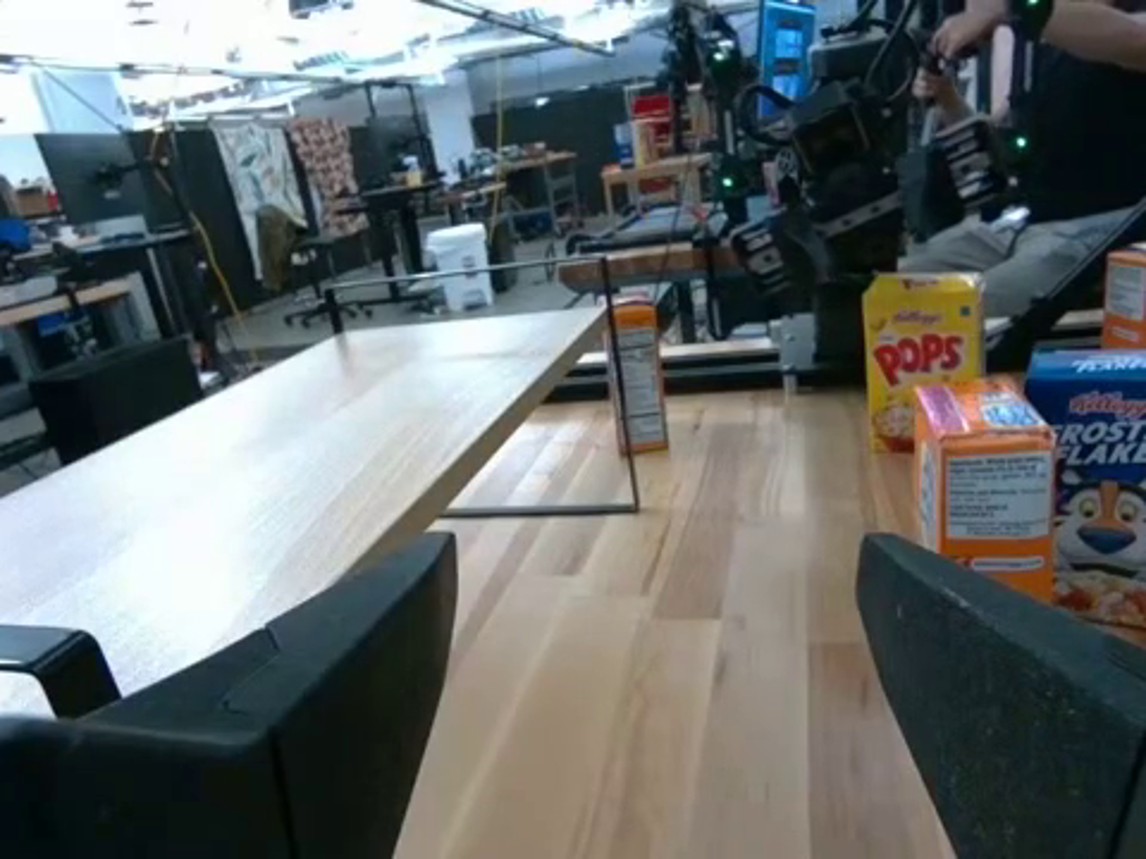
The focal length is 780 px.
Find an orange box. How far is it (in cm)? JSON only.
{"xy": [982, 430], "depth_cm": 29.4}
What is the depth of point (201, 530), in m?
0.252
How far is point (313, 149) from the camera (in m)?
4.422
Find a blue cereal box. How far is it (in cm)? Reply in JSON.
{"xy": [1130, 404], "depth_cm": 32.3}
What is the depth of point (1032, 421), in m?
0.293
